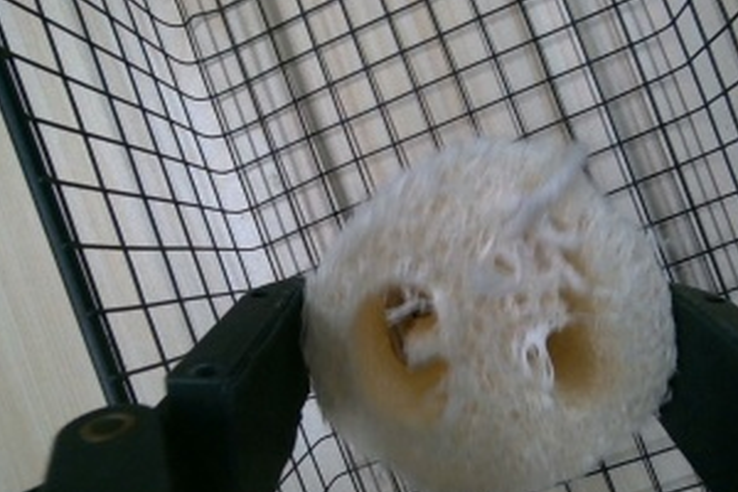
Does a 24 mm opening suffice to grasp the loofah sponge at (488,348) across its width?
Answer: Nope.
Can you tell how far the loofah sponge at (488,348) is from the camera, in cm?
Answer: 8.0 cm.
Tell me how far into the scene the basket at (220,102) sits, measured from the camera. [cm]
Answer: 17.8 cm.
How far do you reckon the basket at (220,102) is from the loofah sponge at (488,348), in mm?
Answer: 142 mm.
